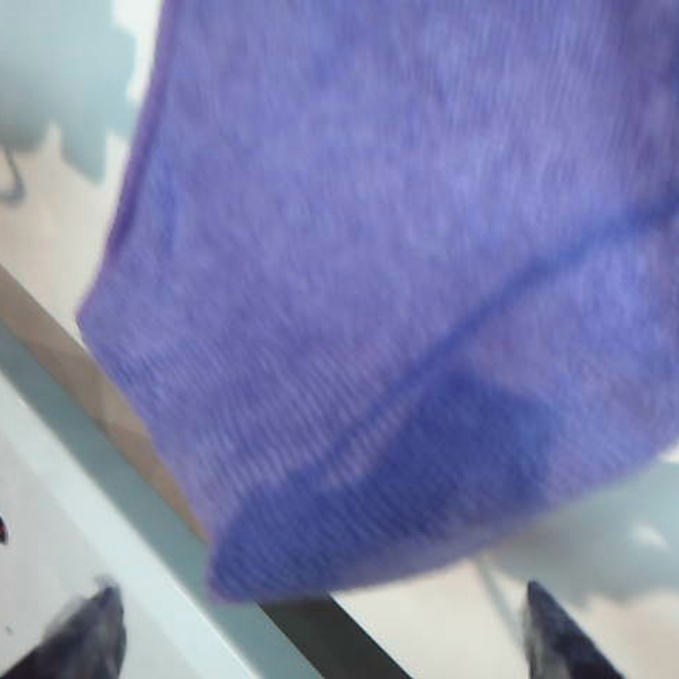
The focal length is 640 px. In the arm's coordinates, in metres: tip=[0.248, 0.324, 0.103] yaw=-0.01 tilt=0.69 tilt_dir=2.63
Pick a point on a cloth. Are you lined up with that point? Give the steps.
Cloth: pixel (444, 255)
Going straight down, the gripper lands at: (496, 464)
Error right in the picture: about -0.015 m
Error up in the picture: about 0.044 m
Picture right, in the arm's axes = (cos(yaw), sin(yaw)) = (cos(-0.01), sin(-0.01)) = (1.000, -0.010)
Picture up, in the arm's axes = (-sin(yaw), cos(yaw)) = (0.010, 1.000)
Move = error right * picture right + error up * picture up = -0.015 * (1.000, -0.010) + 0.044 * (0.010, 1.000) = (-0.015, 0.044) m
New position = tip + move = (0.248, 0.324) + (-0.015, 0.044) = (0.233, 0.368) m
Distance to move = sqrt((-0.015)^2 + 0.044^2) = 0.046 m
Lined up (within 0.02 m)? 0.046 >= 0.02, so no
